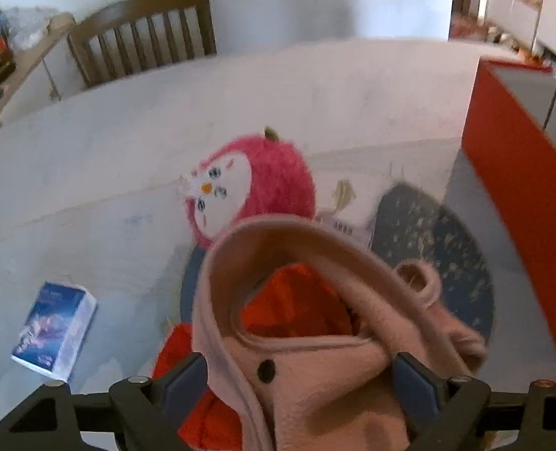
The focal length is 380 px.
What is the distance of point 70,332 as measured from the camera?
0.260 m

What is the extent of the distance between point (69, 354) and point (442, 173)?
0.374m

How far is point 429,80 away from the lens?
47.6 cm

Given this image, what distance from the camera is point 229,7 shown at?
109.7cm

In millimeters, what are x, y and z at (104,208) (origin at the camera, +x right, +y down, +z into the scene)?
(-187, -22, 381)

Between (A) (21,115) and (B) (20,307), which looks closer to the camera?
(B) (20,307)

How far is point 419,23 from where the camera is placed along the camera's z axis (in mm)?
1203

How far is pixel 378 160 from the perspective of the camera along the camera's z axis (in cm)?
37.4

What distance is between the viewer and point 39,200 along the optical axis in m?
0.413

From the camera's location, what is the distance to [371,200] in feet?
1.110

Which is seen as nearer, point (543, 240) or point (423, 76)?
point (543, 240)

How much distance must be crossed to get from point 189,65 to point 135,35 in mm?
682

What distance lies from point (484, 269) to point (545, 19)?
2.678m

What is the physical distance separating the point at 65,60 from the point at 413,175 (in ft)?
3.525

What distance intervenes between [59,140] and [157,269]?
334mm

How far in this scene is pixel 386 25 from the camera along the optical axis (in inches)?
47.47

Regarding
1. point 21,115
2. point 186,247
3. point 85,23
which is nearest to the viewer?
point 186,247

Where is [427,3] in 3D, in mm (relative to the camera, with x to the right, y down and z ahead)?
(519, -826, 1137)

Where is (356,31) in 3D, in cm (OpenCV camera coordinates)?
(26.7, -70.2, 122.0)

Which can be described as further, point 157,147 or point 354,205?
point 157,147

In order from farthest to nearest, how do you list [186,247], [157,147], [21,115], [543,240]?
[21,115]
[157,147]
[186,247]
[543,240]

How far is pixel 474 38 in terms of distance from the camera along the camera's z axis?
2.348m

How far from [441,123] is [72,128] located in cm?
51.3
